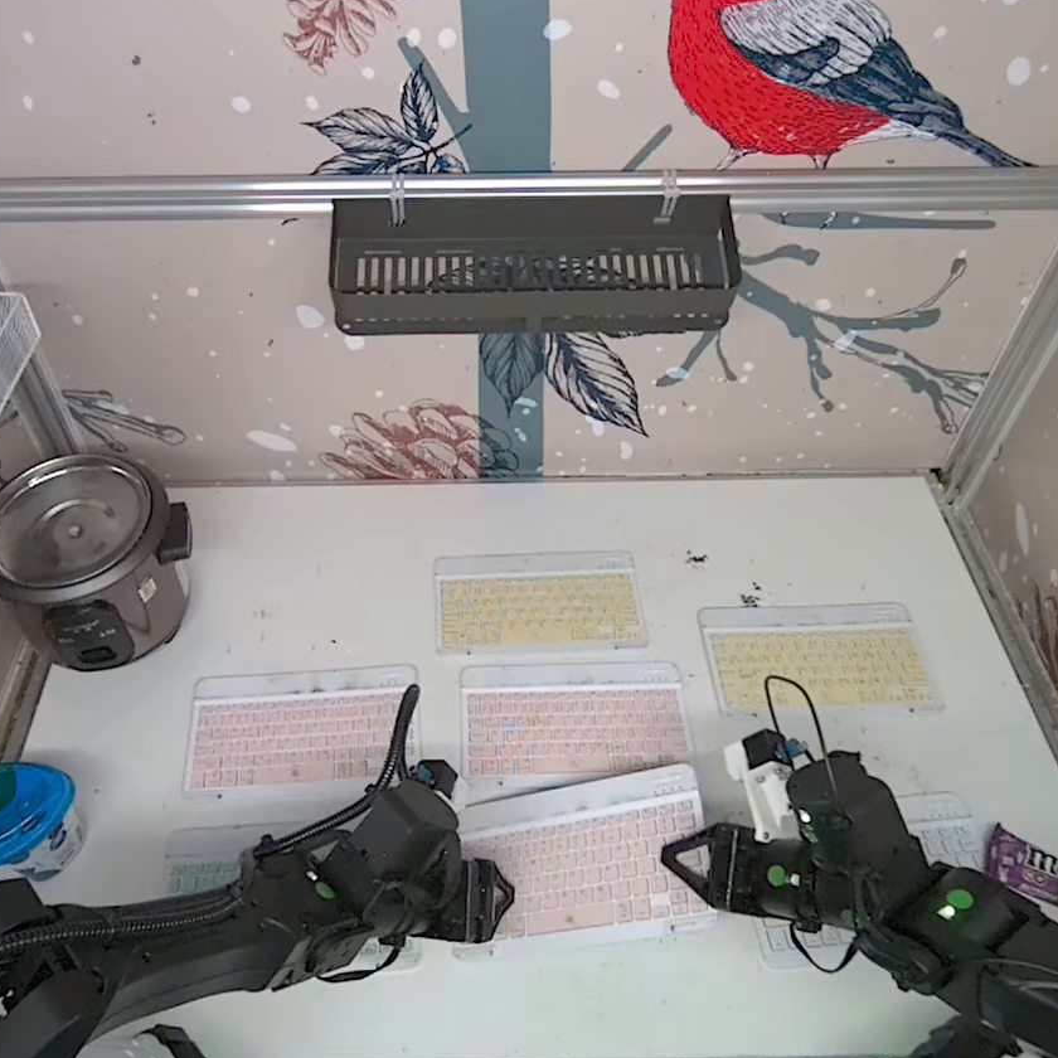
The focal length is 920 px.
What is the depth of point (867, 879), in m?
0.619
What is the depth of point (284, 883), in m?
0.632
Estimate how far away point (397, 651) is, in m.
1.069
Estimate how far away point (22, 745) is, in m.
0.994
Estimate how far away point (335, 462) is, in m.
1.259
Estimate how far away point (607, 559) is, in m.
1.141
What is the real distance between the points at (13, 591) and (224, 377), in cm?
38.6
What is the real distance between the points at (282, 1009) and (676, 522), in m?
0.733
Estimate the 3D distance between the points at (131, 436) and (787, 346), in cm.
85.4
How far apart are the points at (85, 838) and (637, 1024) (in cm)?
56.4
